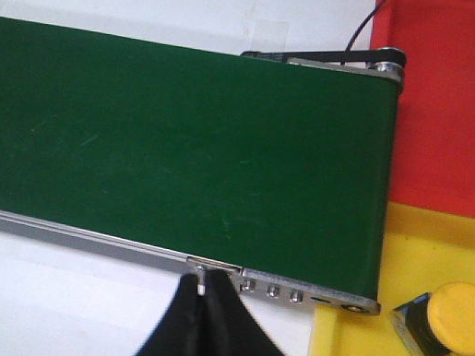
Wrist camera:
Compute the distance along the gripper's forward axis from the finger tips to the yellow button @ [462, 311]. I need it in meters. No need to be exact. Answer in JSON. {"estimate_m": 0.11}
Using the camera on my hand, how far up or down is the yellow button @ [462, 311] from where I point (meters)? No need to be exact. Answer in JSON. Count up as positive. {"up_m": -0.08}
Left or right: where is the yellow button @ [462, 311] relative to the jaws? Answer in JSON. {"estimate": "right"}
